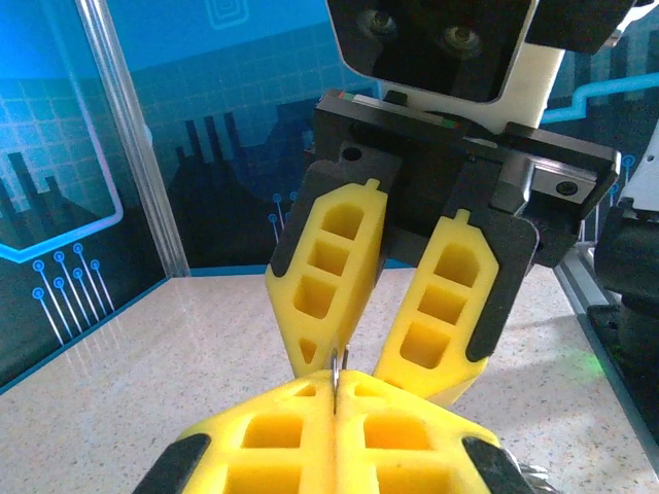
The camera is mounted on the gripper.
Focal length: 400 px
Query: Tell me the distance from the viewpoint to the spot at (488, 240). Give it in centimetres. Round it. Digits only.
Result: 11
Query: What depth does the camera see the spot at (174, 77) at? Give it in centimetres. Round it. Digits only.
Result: 74
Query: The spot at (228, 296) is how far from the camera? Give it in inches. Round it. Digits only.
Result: 27
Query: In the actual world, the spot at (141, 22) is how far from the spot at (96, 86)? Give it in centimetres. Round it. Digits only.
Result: 15
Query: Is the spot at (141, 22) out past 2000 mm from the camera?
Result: no
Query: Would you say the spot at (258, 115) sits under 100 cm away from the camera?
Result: yes
